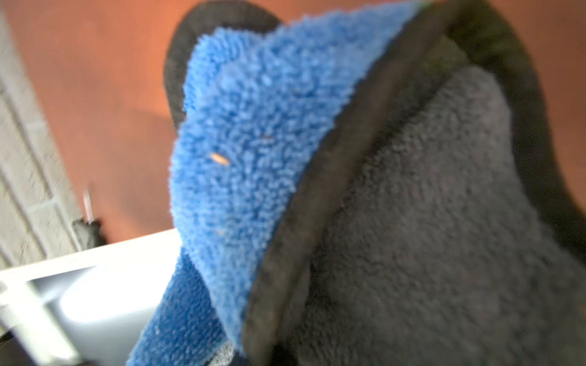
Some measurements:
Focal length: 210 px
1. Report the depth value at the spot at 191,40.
6.3 cm.
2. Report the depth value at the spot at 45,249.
52.2 cm.
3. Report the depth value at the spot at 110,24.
17.3 cm.
